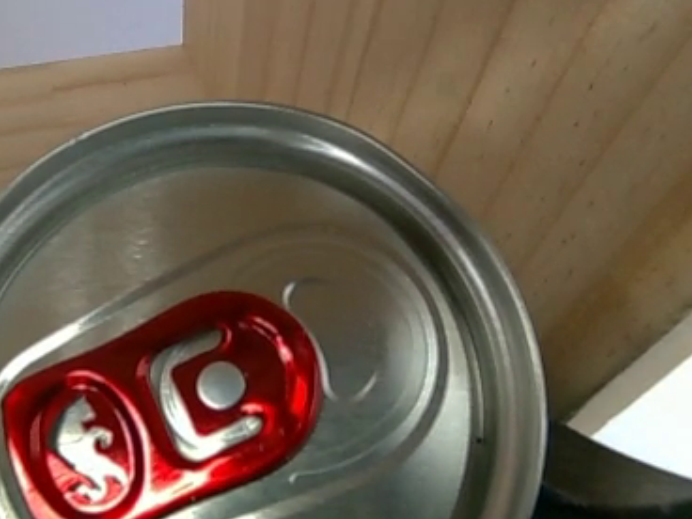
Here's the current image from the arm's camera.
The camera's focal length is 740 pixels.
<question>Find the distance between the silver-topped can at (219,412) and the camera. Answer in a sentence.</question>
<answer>Its depth is about 7.0 cm.</answer>
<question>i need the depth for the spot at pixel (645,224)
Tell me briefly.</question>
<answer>Close to 8.6 cm.</answer>
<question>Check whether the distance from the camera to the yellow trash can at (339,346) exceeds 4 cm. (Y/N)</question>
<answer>This photo doesn't show any yellow trash can.</answer>
